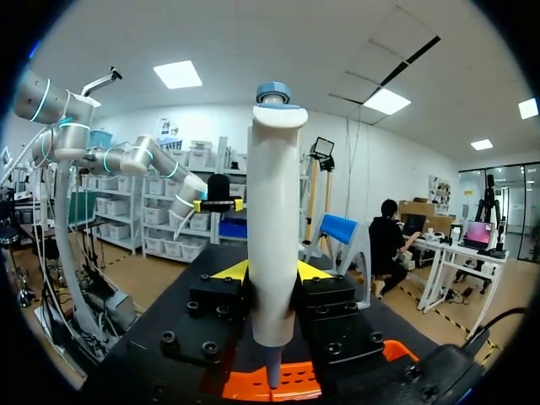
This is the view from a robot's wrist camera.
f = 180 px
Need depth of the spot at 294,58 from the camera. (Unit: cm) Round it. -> It's 155 centimeters away.
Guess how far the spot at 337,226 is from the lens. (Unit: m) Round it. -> The depth is 0.54 meters.
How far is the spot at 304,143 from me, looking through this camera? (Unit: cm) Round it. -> Its depth is about 279 centimeters.
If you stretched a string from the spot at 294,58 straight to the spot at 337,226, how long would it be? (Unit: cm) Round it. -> That's roughly 195 centimeters.
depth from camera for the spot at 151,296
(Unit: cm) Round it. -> Close to 124 centimeters.
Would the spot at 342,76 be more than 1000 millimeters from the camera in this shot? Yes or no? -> Yes.
